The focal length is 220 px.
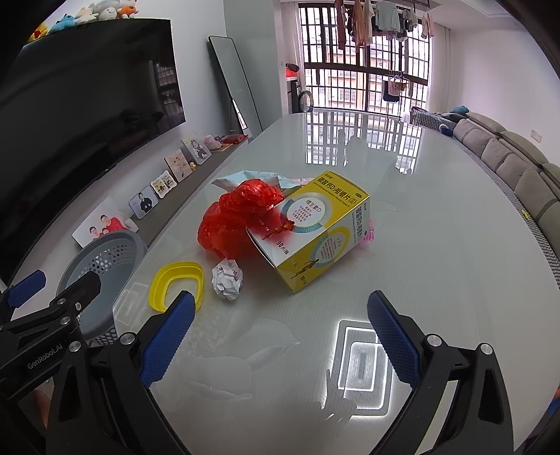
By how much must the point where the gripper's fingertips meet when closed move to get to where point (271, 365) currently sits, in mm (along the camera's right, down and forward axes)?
(-10, 85, 52)

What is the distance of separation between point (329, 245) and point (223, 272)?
12.0 cm

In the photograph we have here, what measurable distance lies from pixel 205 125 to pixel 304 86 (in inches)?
88.15

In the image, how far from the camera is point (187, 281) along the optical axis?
25.7 centimetres

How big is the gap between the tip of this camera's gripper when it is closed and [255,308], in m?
0.111

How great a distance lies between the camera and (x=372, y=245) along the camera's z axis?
282mm

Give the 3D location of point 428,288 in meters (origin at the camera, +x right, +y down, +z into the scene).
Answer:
(0.187, 0.063, 0.221)

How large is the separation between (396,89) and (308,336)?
11.582 ft

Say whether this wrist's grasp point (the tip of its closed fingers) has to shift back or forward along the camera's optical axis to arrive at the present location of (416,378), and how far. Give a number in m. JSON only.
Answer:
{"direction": "back", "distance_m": 0.077}

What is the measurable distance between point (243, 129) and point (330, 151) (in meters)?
1.574

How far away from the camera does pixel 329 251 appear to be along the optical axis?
0.221m

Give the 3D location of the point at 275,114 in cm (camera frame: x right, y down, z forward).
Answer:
(-5.9, -132.6, 203.1)

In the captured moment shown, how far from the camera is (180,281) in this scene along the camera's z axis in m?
0.257

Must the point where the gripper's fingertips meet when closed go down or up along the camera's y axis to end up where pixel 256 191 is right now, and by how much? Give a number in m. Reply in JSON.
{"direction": "up", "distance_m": 0.079}

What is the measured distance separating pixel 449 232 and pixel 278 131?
2.087 feet

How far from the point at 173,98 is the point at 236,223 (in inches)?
53.57

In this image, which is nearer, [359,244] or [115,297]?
[359,244]

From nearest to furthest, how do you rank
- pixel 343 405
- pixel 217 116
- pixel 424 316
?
pixel 343 405 < pixel 424 316 < pixel 217 116

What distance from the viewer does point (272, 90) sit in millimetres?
1847

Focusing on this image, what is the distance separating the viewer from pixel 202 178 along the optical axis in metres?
1.255

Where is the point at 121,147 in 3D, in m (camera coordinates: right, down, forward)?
(-0.796, -0.457, 0.782)

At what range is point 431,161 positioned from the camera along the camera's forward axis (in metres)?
0.501

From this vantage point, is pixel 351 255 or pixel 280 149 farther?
pixel 280 149

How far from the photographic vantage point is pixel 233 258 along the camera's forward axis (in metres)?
0.261

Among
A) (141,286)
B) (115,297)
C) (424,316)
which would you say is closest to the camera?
(424,316)

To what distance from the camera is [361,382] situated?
0.160 meters

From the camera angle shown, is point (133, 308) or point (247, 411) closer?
point (247, 411)
